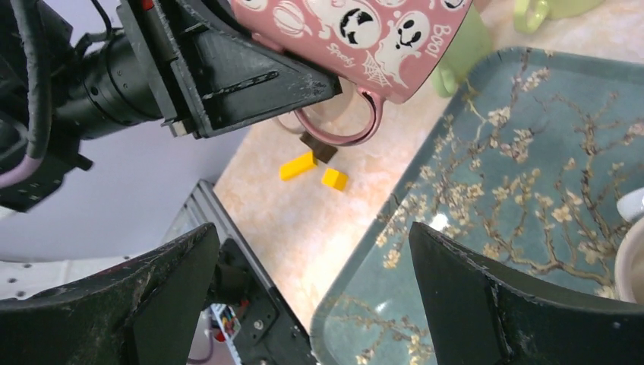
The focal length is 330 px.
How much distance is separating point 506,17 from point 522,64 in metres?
0.079

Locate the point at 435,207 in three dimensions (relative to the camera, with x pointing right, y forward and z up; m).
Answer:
(0.135, 0.390, -0.028)

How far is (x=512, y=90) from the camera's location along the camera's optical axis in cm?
37.7

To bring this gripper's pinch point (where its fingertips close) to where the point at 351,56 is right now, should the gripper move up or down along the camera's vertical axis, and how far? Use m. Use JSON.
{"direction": "up", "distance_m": 0.087}

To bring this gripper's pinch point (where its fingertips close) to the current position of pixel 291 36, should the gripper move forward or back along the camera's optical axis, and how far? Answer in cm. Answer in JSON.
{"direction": "forward", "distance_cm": 2.3}

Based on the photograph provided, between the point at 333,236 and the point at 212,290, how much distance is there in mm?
198

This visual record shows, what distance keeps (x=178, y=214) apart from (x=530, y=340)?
0.810 meters

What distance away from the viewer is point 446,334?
0.107 metres

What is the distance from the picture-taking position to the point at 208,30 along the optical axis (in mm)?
189

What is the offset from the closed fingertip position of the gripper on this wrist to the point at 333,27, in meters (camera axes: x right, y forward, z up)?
(0.009, 0.012, 0.098)

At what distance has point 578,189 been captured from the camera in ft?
1.009

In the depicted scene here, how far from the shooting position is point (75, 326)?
62mm

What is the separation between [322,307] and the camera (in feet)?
1.435

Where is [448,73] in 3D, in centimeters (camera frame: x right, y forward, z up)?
(15.3, 39.5, 13.4)

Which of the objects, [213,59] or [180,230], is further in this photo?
[180,230]

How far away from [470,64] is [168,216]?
0.690 meters

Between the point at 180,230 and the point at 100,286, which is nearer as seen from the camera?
the point at 100,286

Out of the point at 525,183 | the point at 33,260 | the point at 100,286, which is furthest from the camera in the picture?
the point at 33,260

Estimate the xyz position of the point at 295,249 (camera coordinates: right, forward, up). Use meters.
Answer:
(-0.042, 0.518, -0.101)

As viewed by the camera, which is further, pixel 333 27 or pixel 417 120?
pixel 417 120

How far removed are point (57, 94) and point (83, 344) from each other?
0.750 feet

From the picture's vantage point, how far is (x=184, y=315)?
4.42 inches

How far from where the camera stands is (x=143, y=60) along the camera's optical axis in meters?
0.188

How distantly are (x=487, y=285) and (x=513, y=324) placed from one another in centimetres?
1.2

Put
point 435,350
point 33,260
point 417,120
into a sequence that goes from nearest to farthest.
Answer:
point 435,350, point 417,120, point 33,260

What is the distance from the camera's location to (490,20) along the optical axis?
42.5 cm

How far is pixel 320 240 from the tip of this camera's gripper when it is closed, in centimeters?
34.9
